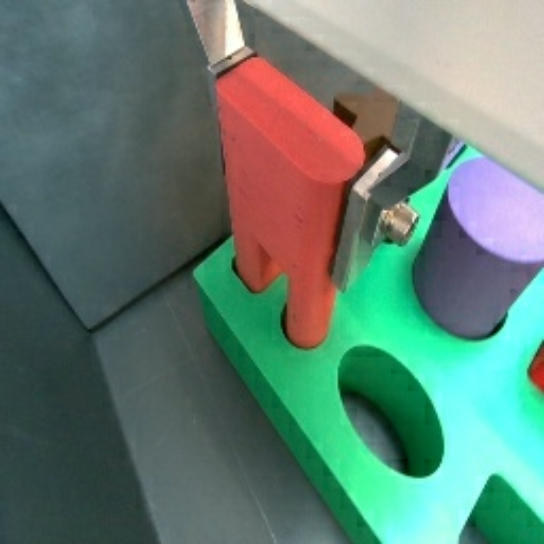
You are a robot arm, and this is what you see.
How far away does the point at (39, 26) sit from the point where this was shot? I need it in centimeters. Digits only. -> 20
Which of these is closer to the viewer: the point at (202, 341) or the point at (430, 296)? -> point at (430, 296)
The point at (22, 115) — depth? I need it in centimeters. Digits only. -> 20
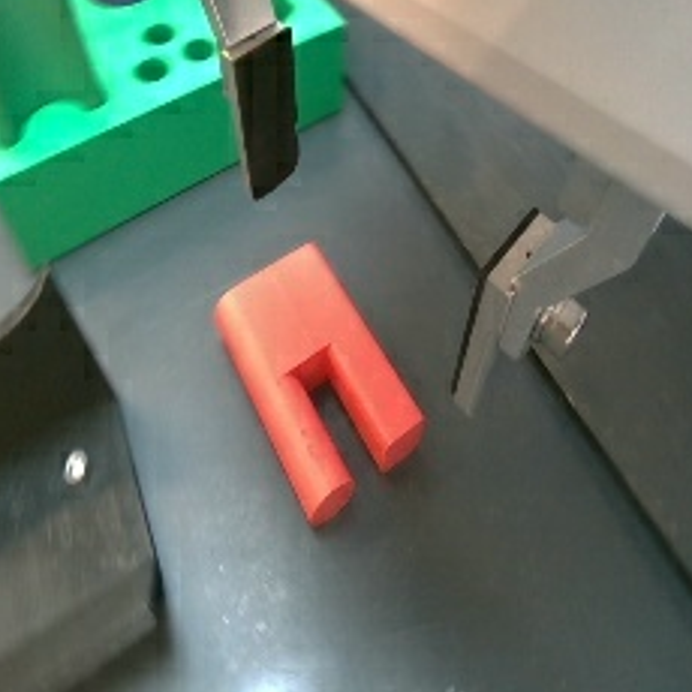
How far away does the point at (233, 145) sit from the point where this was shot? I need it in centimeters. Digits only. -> 32
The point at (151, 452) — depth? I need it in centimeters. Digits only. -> 23
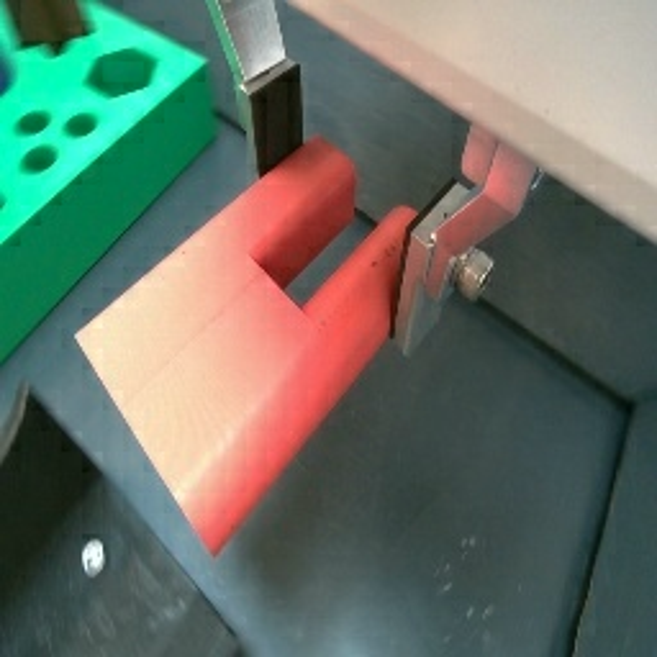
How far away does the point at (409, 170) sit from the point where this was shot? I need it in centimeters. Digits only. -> 28
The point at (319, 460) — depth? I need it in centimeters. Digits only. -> 22
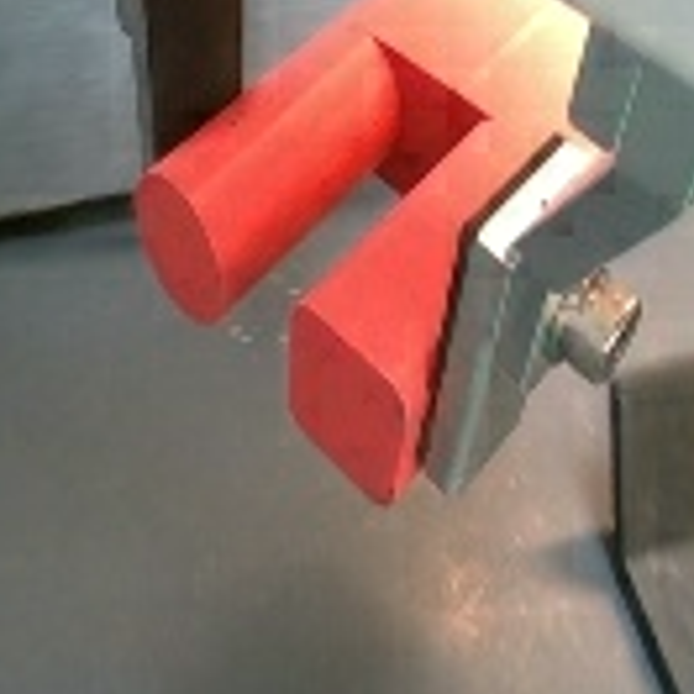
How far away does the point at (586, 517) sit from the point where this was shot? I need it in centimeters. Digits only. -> 26
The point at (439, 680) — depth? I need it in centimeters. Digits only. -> 22
